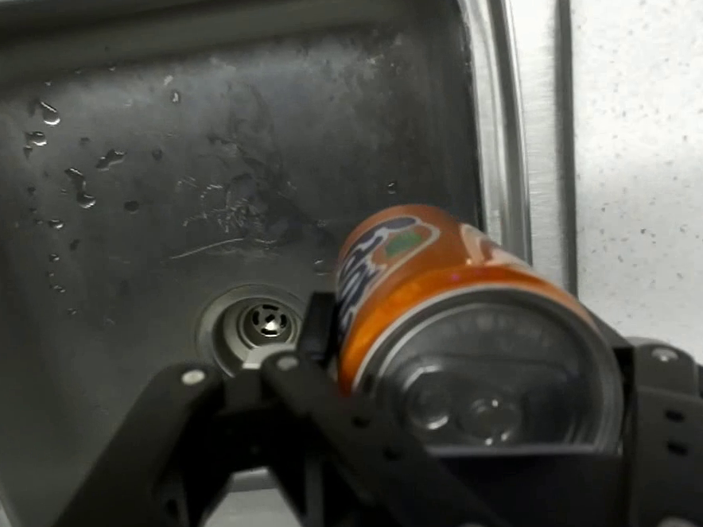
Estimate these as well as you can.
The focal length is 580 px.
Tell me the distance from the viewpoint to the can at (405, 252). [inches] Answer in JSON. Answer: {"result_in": 6.0}
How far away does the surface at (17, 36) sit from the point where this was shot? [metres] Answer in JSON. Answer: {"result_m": 0.398}
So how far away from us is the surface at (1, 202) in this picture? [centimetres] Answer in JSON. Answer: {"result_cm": 44.5}
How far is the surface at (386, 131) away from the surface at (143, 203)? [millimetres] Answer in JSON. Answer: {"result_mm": 202}
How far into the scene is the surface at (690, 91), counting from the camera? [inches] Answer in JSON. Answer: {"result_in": 12.2}
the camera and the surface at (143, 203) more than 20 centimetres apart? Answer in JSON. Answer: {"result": true}
